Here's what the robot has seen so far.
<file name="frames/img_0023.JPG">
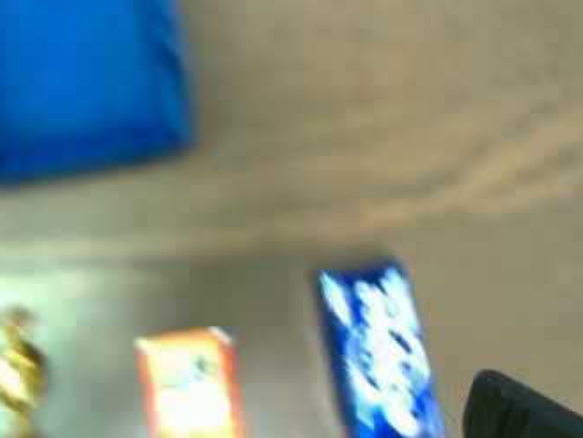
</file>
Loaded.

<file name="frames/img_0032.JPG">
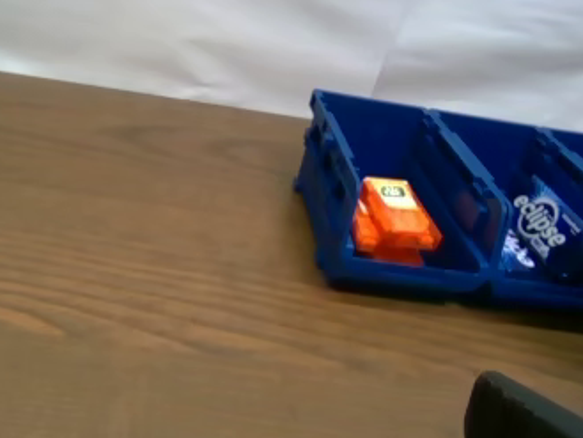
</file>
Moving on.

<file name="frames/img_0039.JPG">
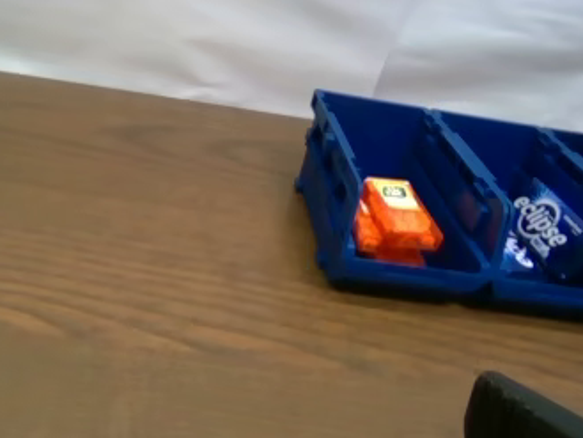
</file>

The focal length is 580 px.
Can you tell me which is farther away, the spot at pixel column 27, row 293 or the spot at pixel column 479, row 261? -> The spot at pixel column 479, row 261.
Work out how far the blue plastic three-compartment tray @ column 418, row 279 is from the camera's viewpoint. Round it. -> Roughly 40 cm.
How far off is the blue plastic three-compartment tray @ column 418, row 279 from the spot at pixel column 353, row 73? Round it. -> Roughly 29 cm.
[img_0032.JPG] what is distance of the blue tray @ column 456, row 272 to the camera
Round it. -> Roughly 40 cm.
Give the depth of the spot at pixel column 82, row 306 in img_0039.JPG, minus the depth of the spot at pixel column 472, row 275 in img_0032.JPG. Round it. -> -7 cm.
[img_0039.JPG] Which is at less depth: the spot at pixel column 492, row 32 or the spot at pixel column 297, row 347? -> The spot at pixel column 297, row 347.
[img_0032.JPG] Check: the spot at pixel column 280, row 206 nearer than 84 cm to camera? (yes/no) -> Yes.
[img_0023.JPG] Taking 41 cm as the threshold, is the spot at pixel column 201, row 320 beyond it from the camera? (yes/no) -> No.
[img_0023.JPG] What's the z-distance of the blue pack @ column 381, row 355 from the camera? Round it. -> Roughly 26 cm.
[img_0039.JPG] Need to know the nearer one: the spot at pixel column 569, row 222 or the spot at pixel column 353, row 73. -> The spot at pixel column 569, row 222.
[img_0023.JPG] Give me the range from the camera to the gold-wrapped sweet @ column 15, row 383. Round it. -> Roughly 23 cm.
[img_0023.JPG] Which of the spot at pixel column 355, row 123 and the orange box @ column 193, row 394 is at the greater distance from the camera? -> The spot at pixel column 355, row 123.
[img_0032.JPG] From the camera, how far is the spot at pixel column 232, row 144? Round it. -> Roughly 55 cm.
